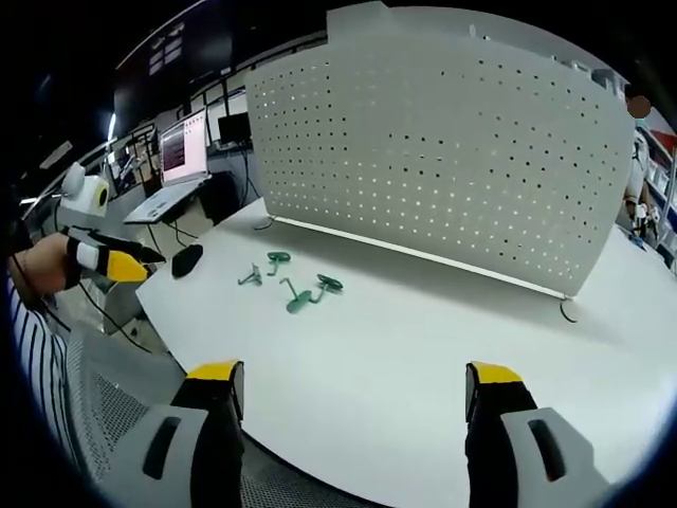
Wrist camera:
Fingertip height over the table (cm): 12.3
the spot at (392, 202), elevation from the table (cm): 9.4
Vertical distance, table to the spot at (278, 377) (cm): 0.0
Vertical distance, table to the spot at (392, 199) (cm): 9.9
